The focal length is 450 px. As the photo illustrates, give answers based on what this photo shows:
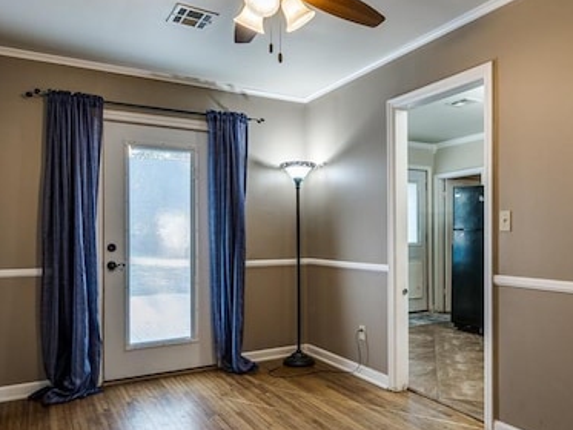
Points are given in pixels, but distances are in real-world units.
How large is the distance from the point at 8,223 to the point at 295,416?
2415mm

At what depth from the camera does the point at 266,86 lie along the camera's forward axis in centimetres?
410

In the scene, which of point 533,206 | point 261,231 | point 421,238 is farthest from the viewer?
point 421,238

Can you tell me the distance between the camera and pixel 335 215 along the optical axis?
4029 millimetres

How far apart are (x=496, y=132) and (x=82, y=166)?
2780mm

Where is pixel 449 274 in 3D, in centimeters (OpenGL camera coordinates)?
(243, -91, -683)

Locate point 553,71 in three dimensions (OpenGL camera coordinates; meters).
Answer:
(1.36, 0.73, -2.41)

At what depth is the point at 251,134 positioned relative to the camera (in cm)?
417

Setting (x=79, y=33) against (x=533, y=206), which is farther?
(x=79, y=33)

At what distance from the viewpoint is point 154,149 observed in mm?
3685

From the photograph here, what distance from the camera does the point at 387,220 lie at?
345cm

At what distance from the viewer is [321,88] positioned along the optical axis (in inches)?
165

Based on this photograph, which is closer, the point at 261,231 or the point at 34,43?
the point at 34,43

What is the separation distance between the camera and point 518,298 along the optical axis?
8.27 feet

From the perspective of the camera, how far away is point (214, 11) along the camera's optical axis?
2708 mm

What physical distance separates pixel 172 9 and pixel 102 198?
152cm

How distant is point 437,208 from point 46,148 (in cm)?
537

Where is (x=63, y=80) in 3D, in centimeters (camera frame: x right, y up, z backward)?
(-168, 100, -337)

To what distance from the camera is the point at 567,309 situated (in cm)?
230

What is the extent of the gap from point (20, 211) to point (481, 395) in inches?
142

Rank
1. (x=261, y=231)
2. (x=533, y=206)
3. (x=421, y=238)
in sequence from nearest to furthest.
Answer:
(x=533, y=206) < (x=261, y=231) < (x=421, y=238)

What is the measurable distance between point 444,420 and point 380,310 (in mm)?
907
